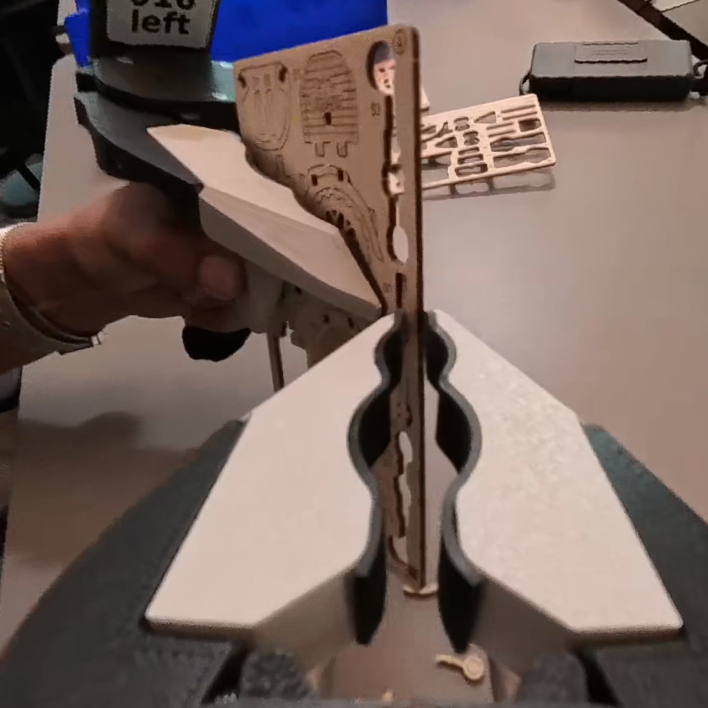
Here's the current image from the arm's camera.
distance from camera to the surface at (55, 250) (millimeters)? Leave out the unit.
273
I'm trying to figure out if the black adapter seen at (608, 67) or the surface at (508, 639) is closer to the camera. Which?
surface at (508, 639)
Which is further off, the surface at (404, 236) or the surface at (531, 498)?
surface at (404, 236)
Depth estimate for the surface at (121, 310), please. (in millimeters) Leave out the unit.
291
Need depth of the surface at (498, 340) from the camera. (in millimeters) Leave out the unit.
332
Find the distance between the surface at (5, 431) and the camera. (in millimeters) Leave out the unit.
1371
